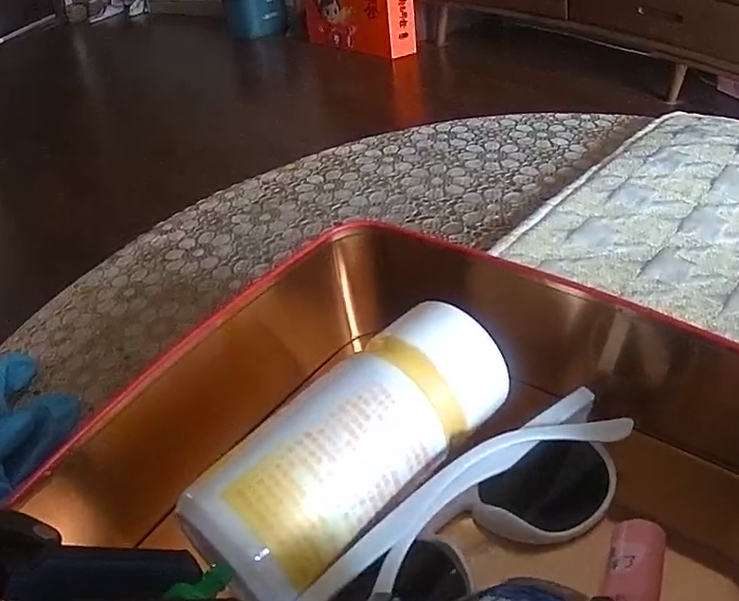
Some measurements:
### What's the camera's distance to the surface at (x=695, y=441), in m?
0.209 m.

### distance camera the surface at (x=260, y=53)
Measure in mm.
2527 mm.

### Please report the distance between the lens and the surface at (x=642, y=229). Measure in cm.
34.4 cm.

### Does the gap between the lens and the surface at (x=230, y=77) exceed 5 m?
No.

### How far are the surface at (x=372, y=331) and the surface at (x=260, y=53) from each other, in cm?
247.5 cm.

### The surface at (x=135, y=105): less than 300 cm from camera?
Yes.

